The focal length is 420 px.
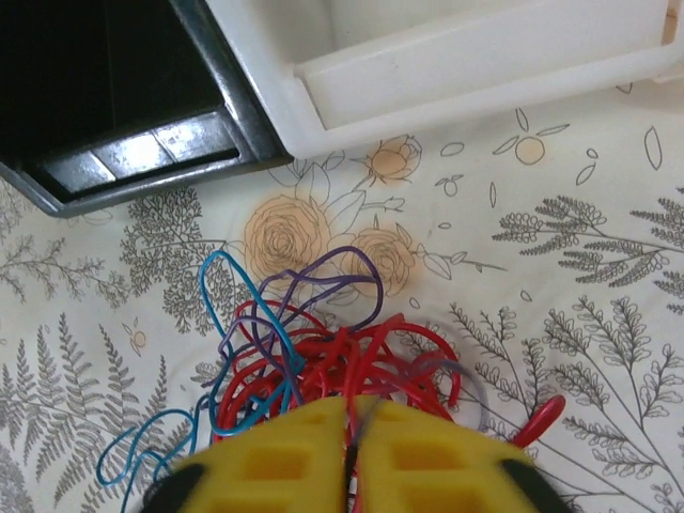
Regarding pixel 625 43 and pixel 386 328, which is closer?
pixel 625 43

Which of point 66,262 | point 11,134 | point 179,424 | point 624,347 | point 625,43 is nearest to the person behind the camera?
point 625,43

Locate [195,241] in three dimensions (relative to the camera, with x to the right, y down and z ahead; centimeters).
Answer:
(-6.8, -0.7, 19.0)

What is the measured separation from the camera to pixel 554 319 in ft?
0.443

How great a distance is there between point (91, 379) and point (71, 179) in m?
0.106

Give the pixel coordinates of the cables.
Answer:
(321, 363)

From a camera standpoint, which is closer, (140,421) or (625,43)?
(625,43)

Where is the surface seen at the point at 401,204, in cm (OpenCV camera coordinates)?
(2.1, -1.9, 15.5)

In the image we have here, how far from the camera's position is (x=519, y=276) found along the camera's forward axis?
13.9 centimetres

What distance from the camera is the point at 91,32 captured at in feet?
0.647

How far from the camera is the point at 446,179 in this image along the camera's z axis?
0.149 meters

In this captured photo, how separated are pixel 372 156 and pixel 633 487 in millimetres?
138

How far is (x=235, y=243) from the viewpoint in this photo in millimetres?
182

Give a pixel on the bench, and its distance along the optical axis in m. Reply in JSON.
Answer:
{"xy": [599, 353], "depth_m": 0.130}

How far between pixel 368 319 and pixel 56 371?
0.180 metres

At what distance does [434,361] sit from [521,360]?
0.028m

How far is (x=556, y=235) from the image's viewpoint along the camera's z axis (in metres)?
0.136

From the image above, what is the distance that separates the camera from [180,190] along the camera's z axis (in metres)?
0.194

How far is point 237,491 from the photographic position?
0.190ft
